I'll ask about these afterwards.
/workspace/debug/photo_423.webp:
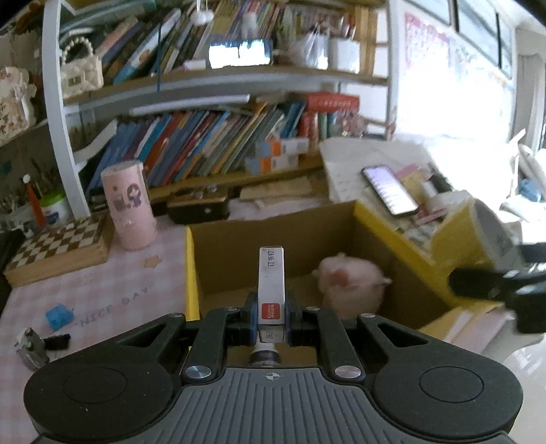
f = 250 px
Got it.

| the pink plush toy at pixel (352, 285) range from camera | 27.0 centimeters |
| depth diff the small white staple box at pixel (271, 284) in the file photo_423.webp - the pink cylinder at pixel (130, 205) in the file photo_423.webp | -27.2 centimeters |
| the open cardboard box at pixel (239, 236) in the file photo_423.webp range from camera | 31.6 centimeters |
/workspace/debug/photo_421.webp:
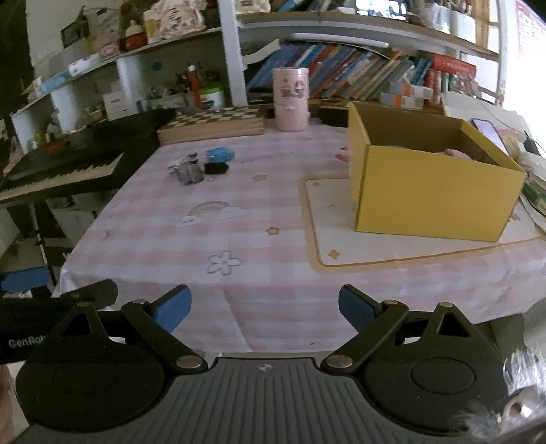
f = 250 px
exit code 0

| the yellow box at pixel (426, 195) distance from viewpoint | 24.7 centimeters |
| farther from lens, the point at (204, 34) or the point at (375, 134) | the point at (204, 34) |
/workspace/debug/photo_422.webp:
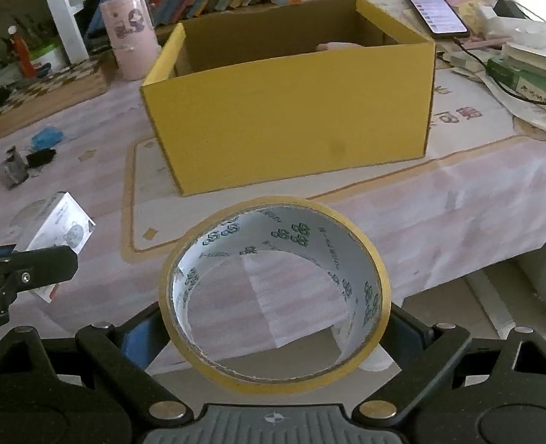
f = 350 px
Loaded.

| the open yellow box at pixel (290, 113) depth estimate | 27.7 centimeters |
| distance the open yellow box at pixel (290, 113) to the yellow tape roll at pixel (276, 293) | 16.0 centimeters |
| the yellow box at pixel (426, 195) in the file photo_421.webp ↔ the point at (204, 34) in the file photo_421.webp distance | 77.2 centimeters |
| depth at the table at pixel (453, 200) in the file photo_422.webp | 30.4 centimeters |
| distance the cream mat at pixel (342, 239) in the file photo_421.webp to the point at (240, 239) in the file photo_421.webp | 12.6 centimeters |
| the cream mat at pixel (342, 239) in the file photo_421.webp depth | 30.0 centimeters |
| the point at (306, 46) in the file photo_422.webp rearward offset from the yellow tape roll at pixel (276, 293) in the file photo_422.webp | 10.4 centimeters |
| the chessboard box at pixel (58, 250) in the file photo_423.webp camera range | 37.6 centimeters |
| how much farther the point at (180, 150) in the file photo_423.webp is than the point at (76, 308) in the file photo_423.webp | 28.8 centimeters |
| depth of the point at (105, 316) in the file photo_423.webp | 30.9 centimeters |
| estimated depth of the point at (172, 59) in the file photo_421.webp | 82.6 centimeters |
